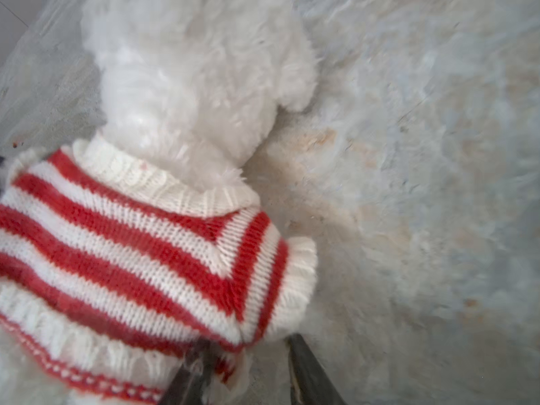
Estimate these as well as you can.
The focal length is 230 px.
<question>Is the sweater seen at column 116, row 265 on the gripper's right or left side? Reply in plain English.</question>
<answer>It's left for the sweater seen at column 116, row 265.</answer>
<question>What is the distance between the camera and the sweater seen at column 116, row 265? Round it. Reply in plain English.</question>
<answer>Estimated at 4 in.</answer>
